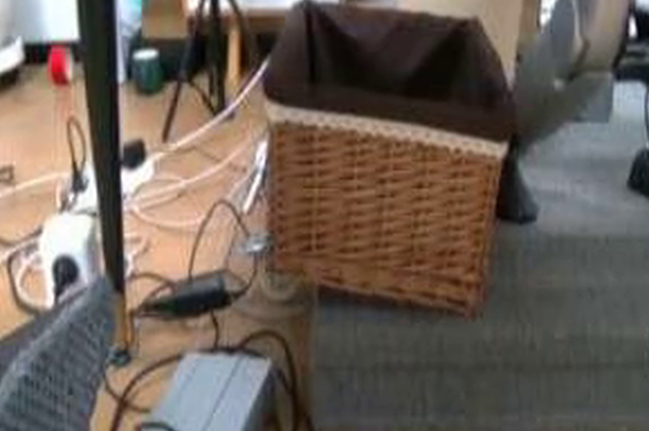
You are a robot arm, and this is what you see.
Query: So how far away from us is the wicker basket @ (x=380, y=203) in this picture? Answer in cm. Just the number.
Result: 91.5
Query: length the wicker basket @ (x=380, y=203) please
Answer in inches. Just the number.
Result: 11.2
